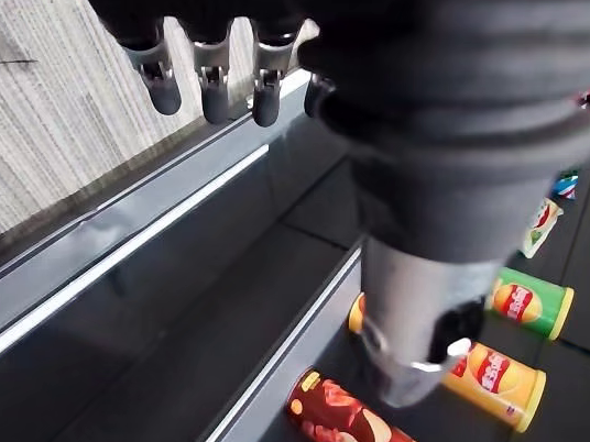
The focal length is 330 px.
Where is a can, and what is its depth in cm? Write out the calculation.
Location: (537, 304)
Edges: (520, 323), (540, 280)
Span in the image = √((540 − 520)² + (323 − 280)²) = 47 px
Physical span ≈ 5.3 cm
Depth = focal length × physical span ÷ span in the image = 330 × 5.3 ÷ 47 = 37.2 cm
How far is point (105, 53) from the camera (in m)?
0.610
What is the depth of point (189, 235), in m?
0.654
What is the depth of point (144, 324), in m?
0.630
